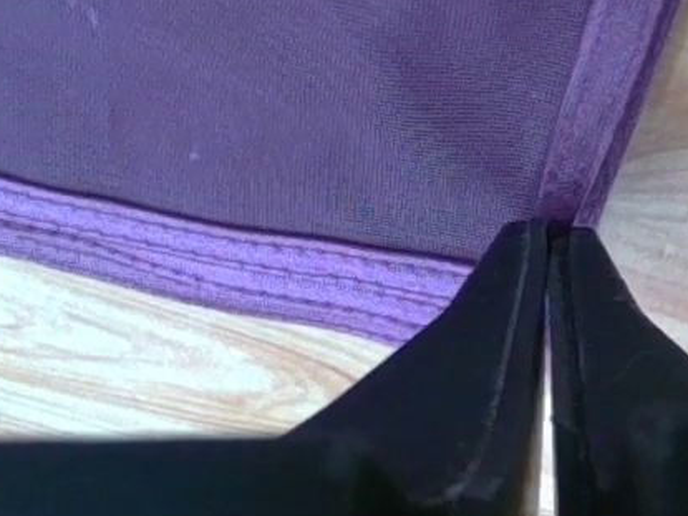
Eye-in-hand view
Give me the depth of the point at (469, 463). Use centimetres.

7.2

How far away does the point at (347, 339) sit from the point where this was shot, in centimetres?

18.6

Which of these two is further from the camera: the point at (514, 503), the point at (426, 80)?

point at (426, 80)

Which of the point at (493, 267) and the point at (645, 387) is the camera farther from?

point at (493, 267)

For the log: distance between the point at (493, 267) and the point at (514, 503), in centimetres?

4.9

